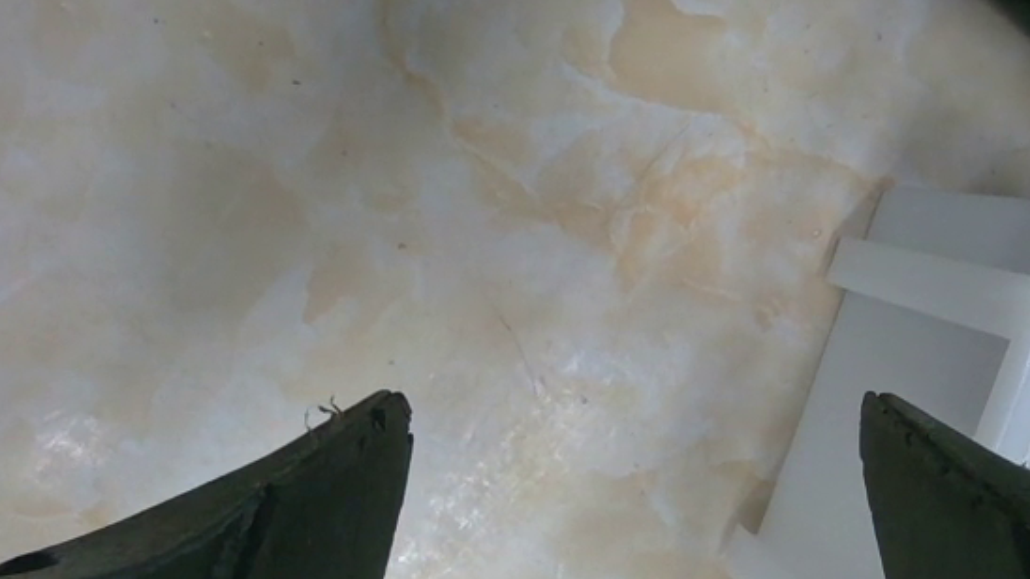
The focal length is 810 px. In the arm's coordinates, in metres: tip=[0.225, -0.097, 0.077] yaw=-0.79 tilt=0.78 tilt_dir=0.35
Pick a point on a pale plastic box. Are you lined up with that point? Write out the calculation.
Pale plastic box: at (967, 271)
Going straight down, the gripper lands at: (533, 334)
Gap right in the image ~ 0.087 m
Gap up in the image ~ 0.019 m
Image right, in the arm's axes = (cos(yaw), sin(yaw)) = (cos(-0.79), sin(-0.79)) = (0.704, -0.710)
Image up, in the arm's axes = (-sin(yaw), cos(yaw)) = (0.710, 0.704)
Move = gap right * image right + gap up * image up = 0.087 * (0.704, -0.710) + 0.019 * (0.710, 0.704) = (0.075, -0.048) m
Goal = tip + move = (0.225, -0.097) + (0.075, -0.048) = (0.300, -0.145) m
Distance to move = sqrt(0.075**2 + (-0.048)**2) = 0.089 m
Lined up (within 0.02 m)? 0.089 >= 0.02, so no
